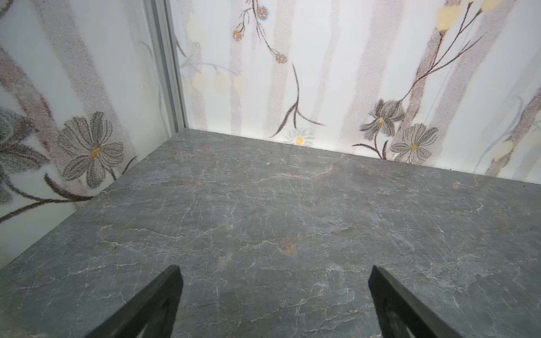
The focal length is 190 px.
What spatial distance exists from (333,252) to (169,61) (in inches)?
18.88

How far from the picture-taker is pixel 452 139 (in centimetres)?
45.8

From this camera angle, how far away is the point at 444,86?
1.343 feet

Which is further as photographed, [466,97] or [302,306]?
[466,97]

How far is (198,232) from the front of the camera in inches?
9.50

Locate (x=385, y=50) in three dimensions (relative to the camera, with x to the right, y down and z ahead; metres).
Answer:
(0.223, -0.224, 0.389)

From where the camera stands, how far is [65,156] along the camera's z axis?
266 mm

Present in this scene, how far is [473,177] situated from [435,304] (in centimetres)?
37.9

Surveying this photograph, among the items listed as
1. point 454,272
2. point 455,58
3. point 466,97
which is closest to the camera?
point 454,272

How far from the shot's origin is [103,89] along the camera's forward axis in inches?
12.13

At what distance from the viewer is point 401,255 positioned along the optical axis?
0.247 metres

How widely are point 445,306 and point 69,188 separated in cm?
50.2

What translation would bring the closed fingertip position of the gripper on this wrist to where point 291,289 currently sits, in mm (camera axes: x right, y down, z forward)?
(16, 70, 105)

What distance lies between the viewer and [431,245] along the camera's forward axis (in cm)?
26.5

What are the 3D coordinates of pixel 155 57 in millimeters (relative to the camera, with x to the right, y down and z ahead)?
(-258, -218, 400)

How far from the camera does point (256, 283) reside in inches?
7.86

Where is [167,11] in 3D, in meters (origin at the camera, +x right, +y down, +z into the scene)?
(-0.224, -0.296, 0.385)

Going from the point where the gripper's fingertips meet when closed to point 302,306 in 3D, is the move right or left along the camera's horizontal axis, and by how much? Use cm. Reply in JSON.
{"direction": "right", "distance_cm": 2.7}

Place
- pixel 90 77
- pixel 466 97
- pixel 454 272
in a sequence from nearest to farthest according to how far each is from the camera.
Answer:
pixel 454 272, pixel 90 77, pixel 466 97

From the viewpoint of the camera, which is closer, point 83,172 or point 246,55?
point 83,172

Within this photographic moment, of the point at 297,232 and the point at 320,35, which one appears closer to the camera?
the point at 297,232

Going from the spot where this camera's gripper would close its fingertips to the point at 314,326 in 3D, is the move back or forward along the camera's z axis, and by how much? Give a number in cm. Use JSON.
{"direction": "forward", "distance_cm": 8.2}

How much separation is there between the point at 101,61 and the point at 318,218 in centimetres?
41.0

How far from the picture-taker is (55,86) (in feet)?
0.809

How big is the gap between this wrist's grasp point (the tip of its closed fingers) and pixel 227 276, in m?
0.134

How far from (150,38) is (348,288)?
0.529 metres

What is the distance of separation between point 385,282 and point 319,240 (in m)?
0.176
